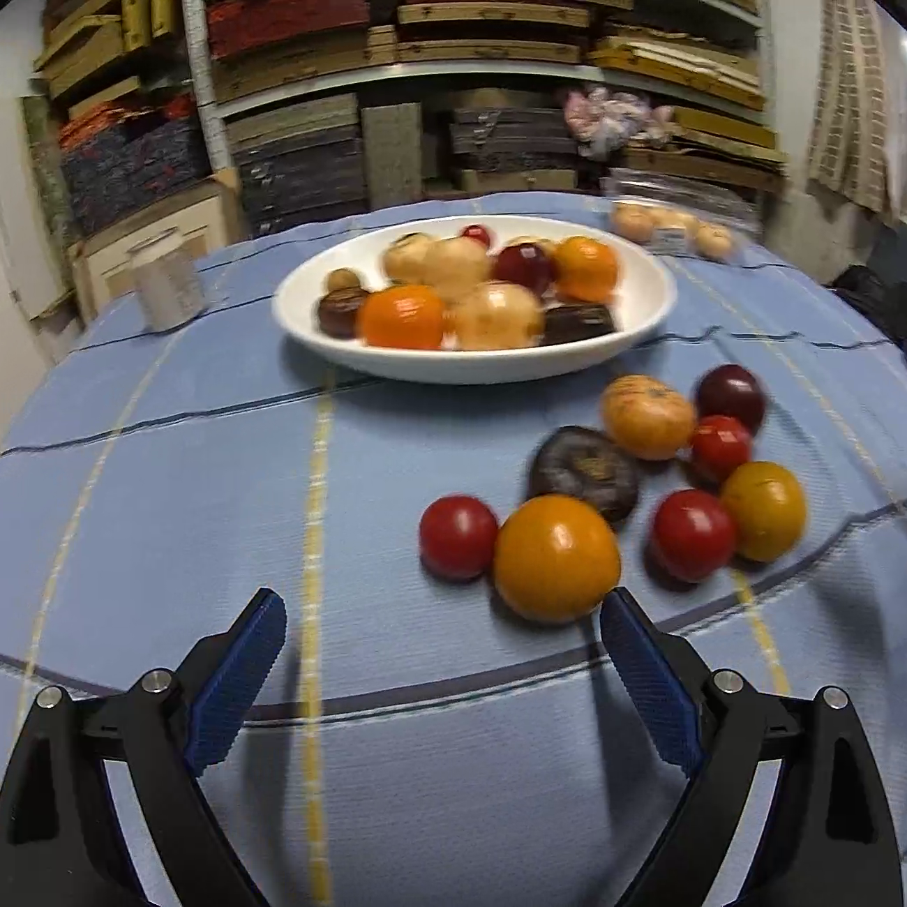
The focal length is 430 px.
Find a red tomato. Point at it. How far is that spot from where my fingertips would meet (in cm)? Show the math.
Where the fingertips would meet: at (442, 586), depth ≈ 13.1 cm
Red tomato: at (459, 538), depth ≈ 13.4 cm
Forward = object depth − fingertip depth = 13.4 − 13.1 = 0.3 cm
Right of the fingertips ≈ 0.5 cm
Down from the fingertips ≈ -1.5 cm
Distance = √(forward² + right² + down²) = √(0.3² + 0.5² + (-1.5)²) = 1.6 cm
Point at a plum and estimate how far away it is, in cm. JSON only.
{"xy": [731, 398], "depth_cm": 15.9}
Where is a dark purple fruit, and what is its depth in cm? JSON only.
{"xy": [585, 471], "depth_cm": 14.5}
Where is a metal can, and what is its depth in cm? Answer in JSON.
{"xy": [166, 283], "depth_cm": 29.3}
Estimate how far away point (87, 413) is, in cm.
24.6
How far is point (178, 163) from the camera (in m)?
0.89
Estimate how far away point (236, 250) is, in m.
0.47
